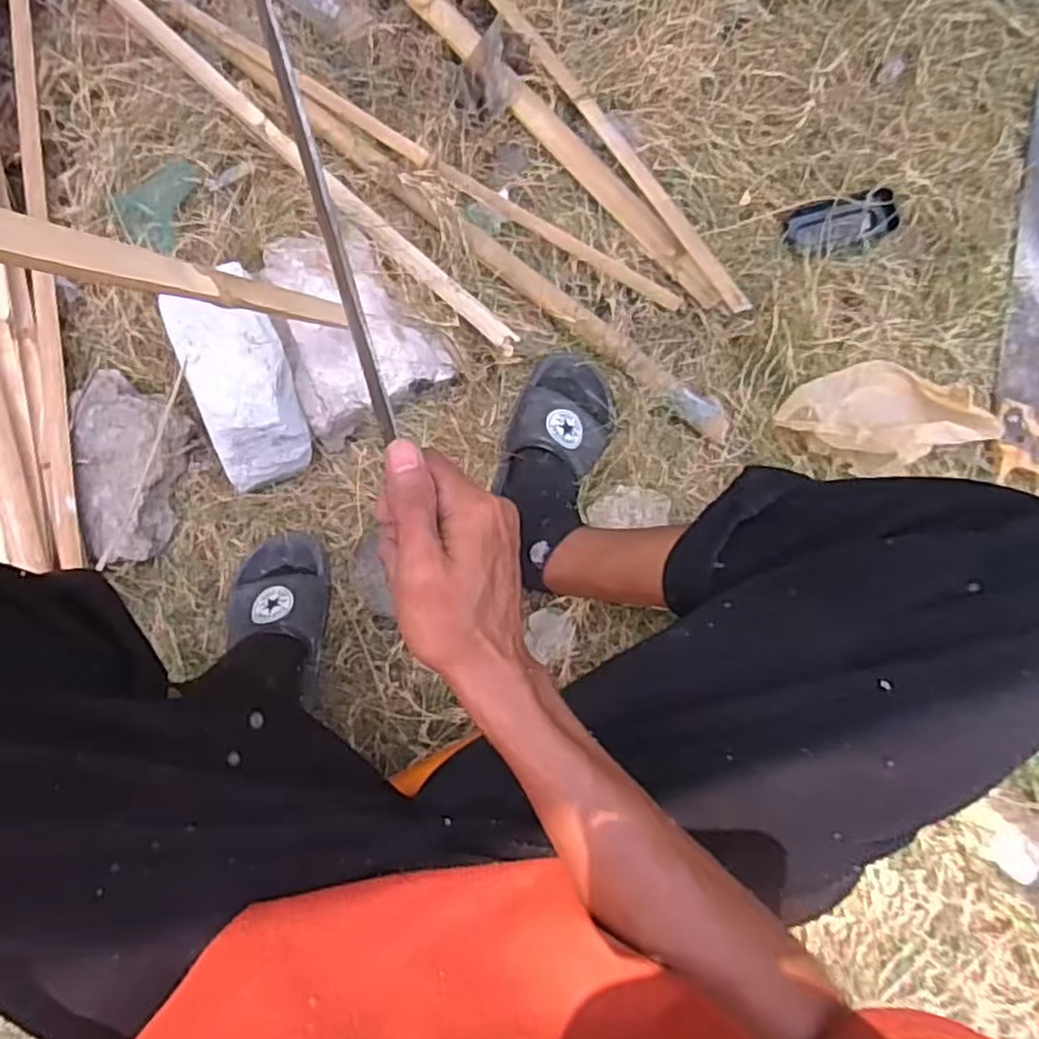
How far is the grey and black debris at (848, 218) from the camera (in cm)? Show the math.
Edge pixels: (782, 238), (899, 212)
Actual size ≈ 12.5 cm
Size in pixels = √((899 - 782)² + (238 - 212)²) = 120 px
Focal length ≈ 720 px
Distance from the camera = focal length × actual size / size in pixels = 720 × 12.5 / 120 = 75.0 cm
